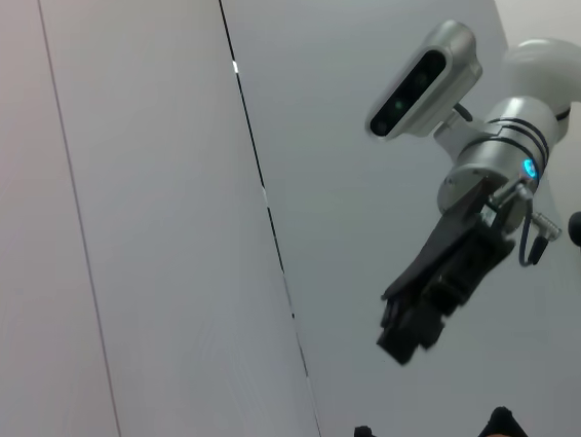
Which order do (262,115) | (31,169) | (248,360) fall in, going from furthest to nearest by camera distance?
(262,115)
(248,360)
(31,169)

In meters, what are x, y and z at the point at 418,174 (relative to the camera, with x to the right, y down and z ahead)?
(0.184, -0.064, 0.906)

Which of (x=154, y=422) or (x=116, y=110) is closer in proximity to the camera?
(x=154, y=422)

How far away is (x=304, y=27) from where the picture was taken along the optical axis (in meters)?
0.99

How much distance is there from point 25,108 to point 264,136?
0.46 meters

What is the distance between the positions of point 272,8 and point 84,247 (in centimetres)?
56.4

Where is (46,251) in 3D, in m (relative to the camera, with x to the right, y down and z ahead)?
(-0.226, 0.030, 0.579)

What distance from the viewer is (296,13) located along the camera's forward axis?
99.7cm

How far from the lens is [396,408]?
2.979 ft

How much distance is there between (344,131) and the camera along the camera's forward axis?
95.6cm

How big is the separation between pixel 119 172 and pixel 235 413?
0.32 metres

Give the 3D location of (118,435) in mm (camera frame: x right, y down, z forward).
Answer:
(-162, 204, 591)

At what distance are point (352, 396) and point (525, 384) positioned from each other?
0.24m

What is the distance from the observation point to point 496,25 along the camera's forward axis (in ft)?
2.85

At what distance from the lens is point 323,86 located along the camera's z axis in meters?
0.97

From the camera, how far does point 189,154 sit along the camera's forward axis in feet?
2.77

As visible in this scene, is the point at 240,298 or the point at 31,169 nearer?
the point at 31,169

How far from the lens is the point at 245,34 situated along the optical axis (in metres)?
1.03

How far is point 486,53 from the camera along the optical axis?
34.34 inches

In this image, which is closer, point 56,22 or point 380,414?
point 56,22

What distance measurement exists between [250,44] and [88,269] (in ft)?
1.79

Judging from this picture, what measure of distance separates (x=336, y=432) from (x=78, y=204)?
0.54 m

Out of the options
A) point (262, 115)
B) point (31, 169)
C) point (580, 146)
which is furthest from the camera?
point (580, 146)
